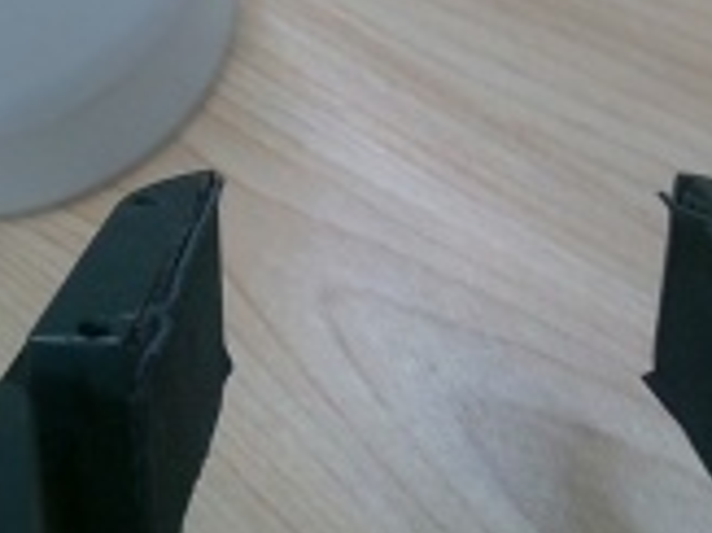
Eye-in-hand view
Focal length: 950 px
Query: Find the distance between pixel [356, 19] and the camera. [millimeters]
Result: Around 176 millimeters.
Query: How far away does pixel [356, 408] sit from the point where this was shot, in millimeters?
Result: Around 146 millimeters.
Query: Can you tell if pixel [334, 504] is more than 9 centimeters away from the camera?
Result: Yes.
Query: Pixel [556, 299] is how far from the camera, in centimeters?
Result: Around 15.0 centimeters.
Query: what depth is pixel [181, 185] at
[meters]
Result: Around 0.099 meters.
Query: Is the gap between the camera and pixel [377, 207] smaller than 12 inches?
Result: Yes.
